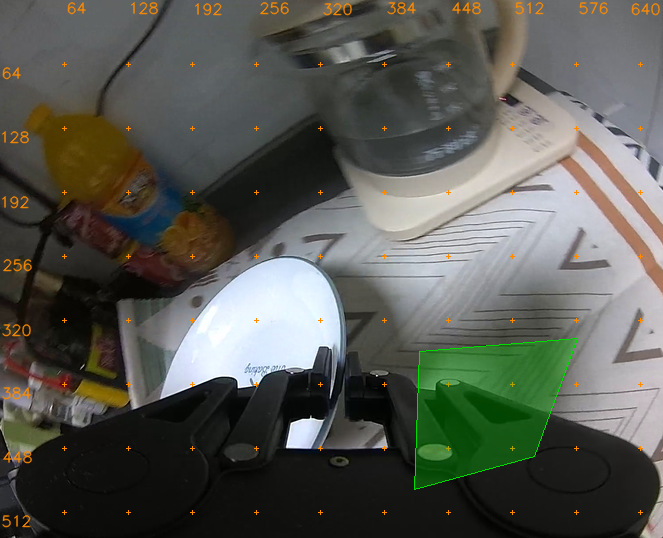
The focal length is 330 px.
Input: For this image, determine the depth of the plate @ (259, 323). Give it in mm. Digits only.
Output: 202
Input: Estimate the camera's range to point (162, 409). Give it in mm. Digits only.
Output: 70
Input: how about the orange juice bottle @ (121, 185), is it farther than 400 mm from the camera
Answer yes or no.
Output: No
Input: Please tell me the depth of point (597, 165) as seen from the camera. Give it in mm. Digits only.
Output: 215
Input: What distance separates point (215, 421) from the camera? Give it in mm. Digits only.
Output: 71
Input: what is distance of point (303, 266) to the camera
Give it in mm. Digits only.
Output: 187
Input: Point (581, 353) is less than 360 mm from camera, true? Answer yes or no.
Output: Yes
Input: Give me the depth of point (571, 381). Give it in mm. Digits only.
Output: 166
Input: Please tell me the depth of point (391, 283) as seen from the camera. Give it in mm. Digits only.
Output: 265
